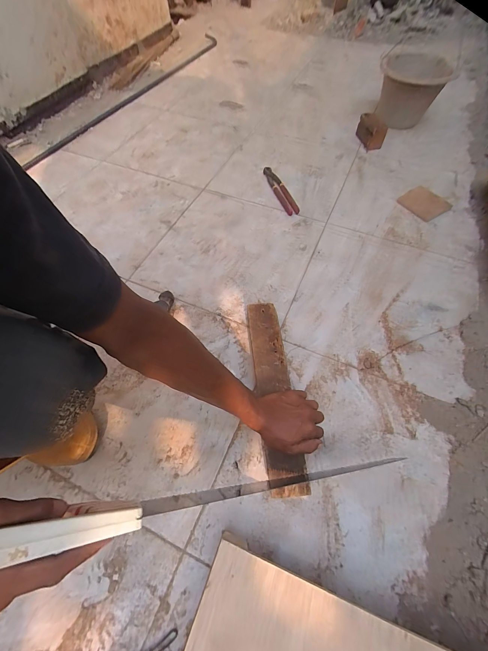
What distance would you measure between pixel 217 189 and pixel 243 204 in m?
0.120

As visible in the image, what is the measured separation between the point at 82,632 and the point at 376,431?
0.538 metres

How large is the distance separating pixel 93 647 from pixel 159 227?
32.56 inches

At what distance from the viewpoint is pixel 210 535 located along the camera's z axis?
420 mm

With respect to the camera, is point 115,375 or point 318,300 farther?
point 318,300

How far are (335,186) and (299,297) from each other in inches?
18.13

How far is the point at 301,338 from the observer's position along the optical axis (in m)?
0.585

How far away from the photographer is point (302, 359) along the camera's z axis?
1.844 ft

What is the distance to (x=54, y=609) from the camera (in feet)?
1.243

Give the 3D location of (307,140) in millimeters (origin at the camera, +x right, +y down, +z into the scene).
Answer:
(240, -694, 999)

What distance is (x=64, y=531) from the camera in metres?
0.238

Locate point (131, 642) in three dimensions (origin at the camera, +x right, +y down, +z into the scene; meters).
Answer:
(-0.153, 0.431, 0.362)

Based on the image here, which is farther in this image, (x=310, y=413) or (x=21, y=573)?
(x=310, y=413)

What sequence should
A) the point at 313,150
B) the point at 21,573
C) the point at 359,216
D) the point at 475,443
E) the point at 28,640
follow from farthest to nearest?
the point at 313,150, the point at 359,216, the point at 475,443, the point at 28,640, the point at 21,573

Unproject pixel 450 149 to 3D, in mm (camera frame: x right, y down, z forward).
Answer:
(719, -613, 927)

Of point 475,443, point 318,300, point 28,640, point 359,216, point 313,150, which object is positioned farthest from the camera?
point 313,150

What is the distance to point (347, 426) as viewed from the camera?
49.6 cm

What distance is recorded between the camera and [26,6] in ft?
3.017

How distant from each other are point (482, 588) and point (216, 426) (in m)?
0.450

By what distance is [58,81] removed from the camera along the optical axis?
3.658 feet

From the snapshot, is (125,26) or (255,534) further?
(125,26)

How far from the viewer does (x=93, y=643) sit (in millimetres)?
364

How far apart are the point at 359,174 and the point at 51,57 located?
1257 millimetres
